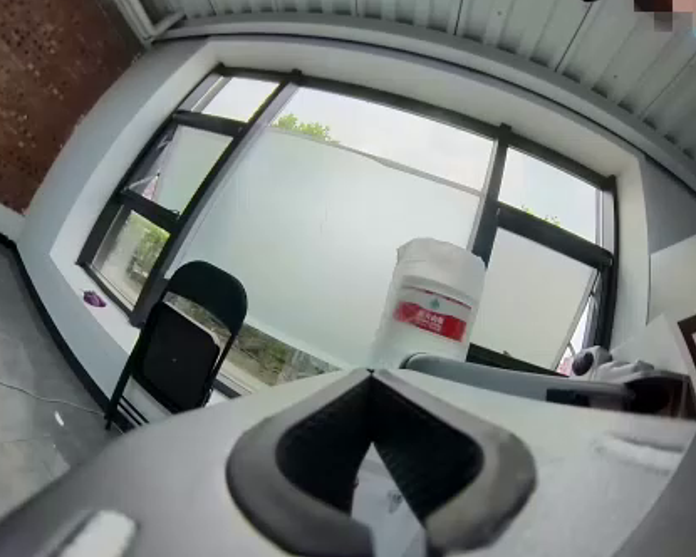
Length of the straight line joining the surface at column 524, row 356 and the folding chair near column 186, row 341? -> 161 cm
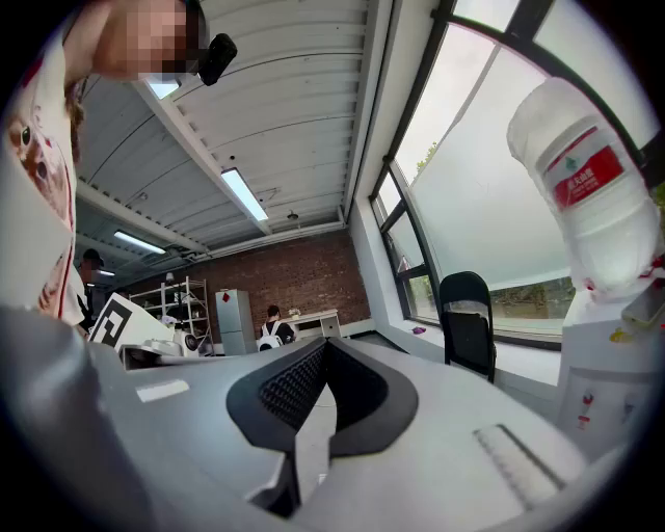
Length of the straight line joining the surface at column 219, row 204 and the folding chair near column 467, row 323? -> 327 cm
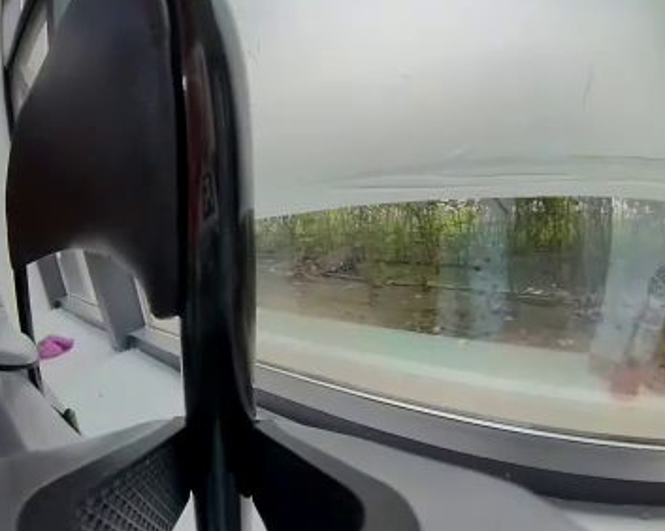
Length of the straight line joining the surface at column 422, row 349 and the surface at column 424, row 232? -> 18 cm
